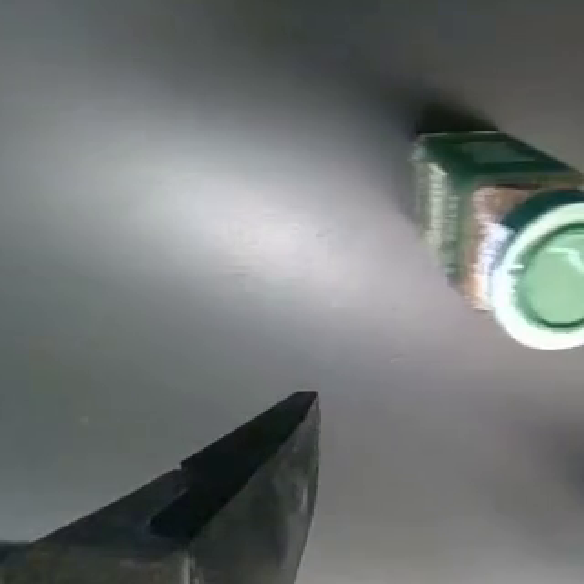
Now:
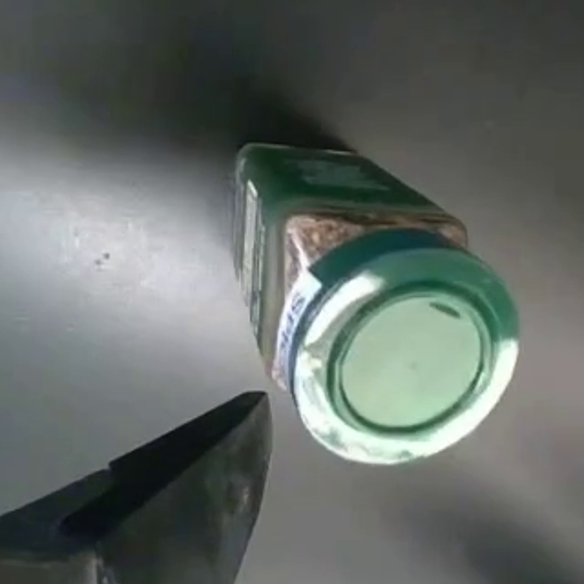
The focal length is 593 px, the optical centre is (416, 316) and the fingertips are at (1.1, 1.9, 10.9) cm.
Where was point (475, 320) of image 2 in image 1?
out of view
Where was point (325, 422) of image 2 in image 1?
[516, 324]
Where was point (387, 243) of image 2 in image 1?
[545, 203]
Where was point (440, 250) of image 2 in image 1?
[580, 203]
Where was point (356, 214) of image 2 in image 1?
[522, 182]
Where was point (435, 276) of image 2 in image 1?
[578, 221]
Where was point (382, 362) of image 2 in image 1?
[548, 283]
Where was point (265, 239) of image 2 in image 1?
[457, 206]
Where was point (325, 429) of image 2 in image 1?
[516, 328]
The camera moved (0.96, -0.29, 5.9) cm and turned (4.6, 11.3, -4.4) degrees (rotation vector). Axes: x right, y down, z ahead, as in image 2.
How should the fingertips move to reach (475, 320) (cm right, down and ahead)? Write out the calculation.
Same point in image 1: out of view, so can't triangulate
Estimated depth ≈ 10.5 cm
Right of the camera = (x - centre x) * depth / focal length = (475 - 416) * 10.5 / 593 = 1.0 cm
Down from the camera = (y - centre y) * depth / focal length = (320 - 316) * 10.5 / 593 = 0.1 cm
From the fingertips = (right, down, depth) - fingertips = (1.0, 0.1, 10.5) - (1.1, 1.9, 10.9) = (-0.1, -1.8, -0.4) cm
Between the fingers? no
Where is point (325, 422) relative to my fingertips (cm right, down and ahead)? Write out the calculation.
Same point in image 1: (516, 324)
Lens distortion: small
With the camera's turn undone = (516, 324) rotated by (-4.6, -11.3, 4.4) degrees = (396, 375)
Parallax in x = 396 - 325 = 71 px
Pixels from centre = 396 - 416 = -20 px
Depth = (focal length * move right - pixels from centre * move ahead) / parallax = (593 * 0.96 - (-20) * 5.9) / 71 = (569.28 - (-118)) / 71 = 687.28 / 71 = 9.7 cm
Right of the camera = (x - centre x) * depth / focal length = (325 - 416) * 9.7 / 593 = -1.5 cm
Down from the camera = (y - centre y) * depth / focal length = (422 - 316) * 9.7 / 593 = 1.7 cm
From the fingertips = (right, down, depth) - fingertips = (-1.5, 1.7, 9.7) - (1.1, 1.9, 10.9) = (-2.6, -0.2, -1.2) cm
Between the fingers? maybe
